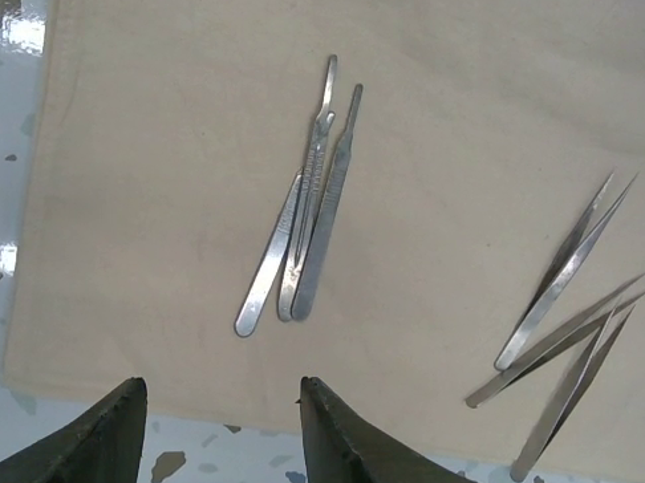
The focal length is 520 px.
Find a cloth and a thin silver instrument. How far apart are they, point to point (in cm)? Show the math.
Cloth: pixel (516, 88), depth ≈ 26.9 cm
Thin silver instrument: pixel (307, 285), depth ≈ 28.2 cm
Gap in the image plane ≈ 15.0 cm
Depth gap = 28.2 − 26.9 = 1.3 cm
Distance = √(gap in the image plane² + depth gap²) = √(15.0² + 1.3²) = 15.1 cm
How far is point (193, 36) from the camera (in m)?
0.239
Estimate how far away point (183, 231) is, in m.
0.264
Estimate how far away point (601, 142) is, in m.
0.285
